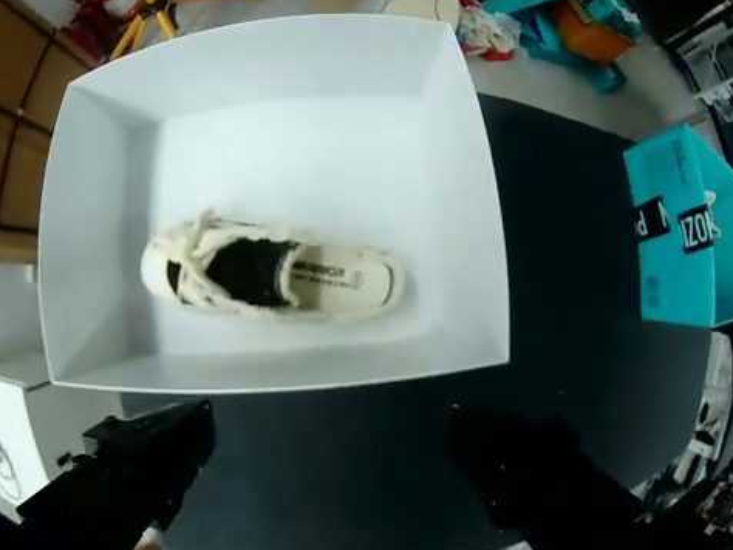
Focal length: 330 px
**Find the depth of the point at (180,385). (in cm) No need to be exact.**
20

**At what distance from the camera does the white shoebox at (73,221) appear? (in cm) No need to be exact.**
22

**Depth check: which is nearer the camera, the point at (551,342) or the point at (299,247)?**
point at (299,247)

